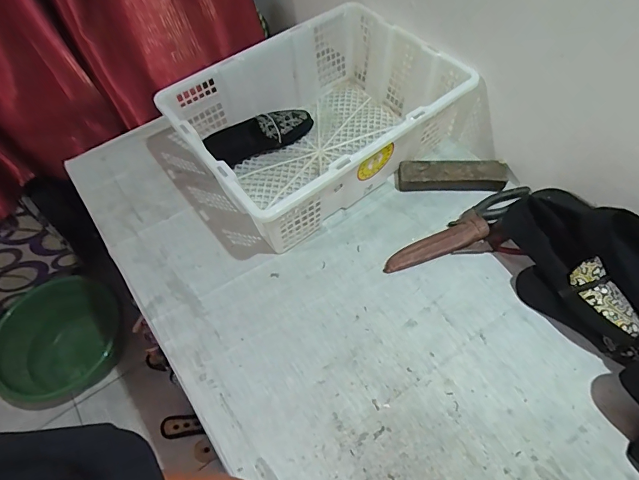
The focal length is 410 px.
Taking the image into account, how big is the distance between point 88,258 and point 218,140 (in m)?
0.764

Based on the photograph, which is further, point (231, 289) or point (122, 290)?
point (122, 290)

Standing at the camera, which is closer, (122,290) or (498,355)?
(498,355)

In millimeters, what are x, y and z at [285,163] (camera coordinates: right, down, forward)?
(-68, -154, 828)

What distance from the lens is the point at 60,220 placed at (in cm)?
118.4

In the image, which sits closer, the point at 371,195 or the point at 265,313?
the point at 265,313

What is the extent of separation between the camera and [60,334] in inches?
53.29

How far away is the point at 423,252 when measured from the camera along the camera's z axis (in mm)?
708

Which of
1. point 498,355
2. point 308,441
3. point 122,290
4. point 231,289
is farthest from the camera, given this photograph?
point 122,290

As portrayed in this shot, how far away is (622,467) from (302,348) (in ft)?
1.462

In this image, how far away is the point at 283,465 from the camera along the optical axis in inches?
21.47

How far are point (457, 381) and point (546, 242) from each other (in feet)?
0.845

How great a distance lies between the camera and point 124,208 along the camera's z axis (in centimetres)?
75.4

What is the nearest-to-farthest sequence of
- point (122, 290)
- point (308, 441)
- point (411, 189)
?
point (308, 441)
point (411, 189)
point (122, 290)

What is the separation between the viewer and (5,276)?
1.186m

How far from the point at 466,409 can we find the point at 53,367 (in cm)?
133.7

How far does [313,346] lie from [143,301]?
11.33 inches

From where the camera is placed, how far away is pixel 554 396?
0.582 metres

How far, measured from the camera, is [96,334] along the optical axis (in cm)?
138.2

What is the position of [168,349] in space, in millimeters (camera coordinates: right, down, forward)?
(-230, 167, 627)

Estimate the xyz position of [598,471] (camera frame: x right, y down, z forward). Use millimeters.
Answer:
(359, 297, 529)

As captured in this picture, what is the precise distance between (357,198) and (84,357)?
1.146 m

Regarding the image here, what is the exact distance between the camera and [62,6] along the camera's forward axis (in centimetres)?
77.4
